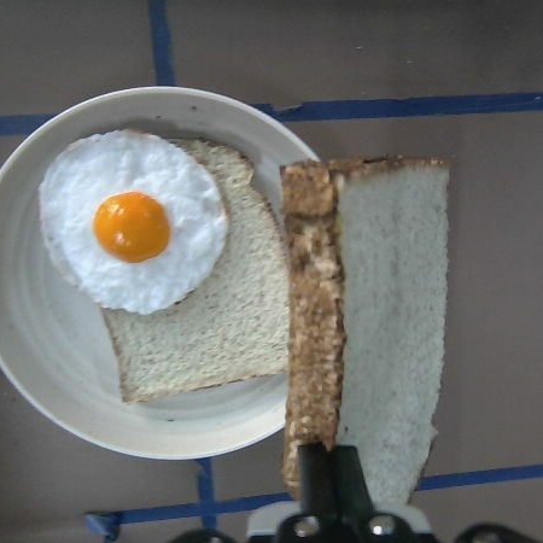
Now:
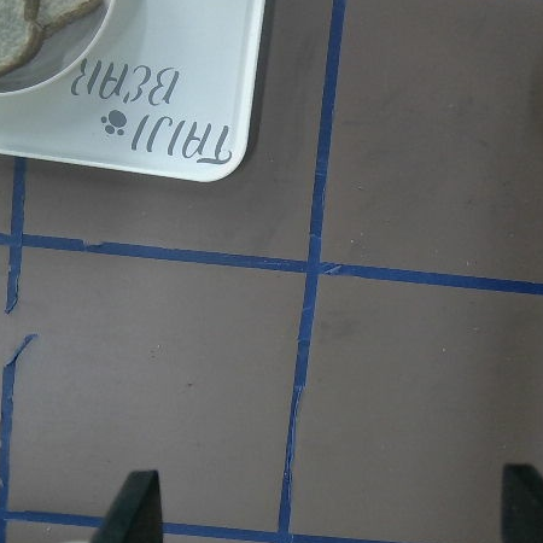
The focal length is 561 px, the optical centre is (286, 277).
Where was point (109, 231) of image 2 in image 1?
[311, 84]
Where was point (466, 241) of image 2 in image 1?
out of view
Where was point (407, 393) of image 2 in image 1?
out of view
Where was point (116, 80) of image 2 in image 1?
out of view
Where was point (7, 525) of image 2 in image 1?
[218, 522]
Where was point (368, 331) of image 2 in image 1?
out of view
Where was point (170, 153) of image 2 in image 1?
out of view
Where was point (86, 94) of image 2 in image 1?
out of view
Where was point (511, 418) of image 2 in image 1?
out of view
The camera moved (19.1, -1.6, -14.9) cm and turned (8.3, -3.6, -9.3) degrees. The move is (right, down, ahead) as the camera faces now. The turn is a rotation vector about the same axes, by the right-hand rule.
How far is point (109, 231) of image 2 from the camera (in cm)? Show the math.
Same point in image 1: (311, 84)
Lens distortion: small
Corrected for the turn = (311, 84) rotated by (-8.3, 3.6, 9.3) degrees = (368, 179)
Disparity in x = 368 − 109 = 259 px
Pixels from centre = 368 − 286 = 82 px
Depth = (focal length × move right − pixels from centre × move ahead) ÷ disparity = (561 × 19.1 − 82 × (-14.9)) ÷ 259 = (10715.1 − (-1221.8)) ÷ 259 = 11936.9 ÷ 259 = 46.1 cm
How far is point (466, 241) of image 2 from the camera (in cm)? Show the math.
Same point in image 1: out of view, so can't triangulate
Depth by eye ≈ 46.7 cm
